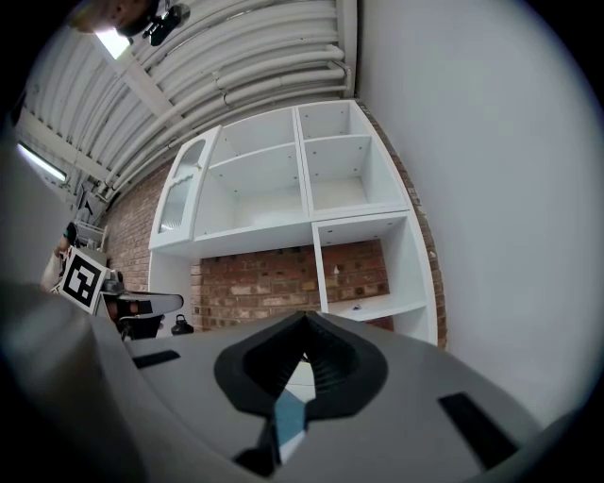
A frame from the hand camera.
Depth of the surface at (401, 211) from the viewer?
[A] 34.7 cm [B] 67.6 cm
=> A
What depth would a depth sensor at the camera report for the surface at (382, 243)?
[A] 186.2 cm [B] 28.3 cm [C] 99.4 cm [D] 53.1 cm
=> D
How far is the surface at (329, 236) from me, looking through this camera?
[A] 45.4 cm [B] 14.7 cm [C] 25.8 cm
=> A
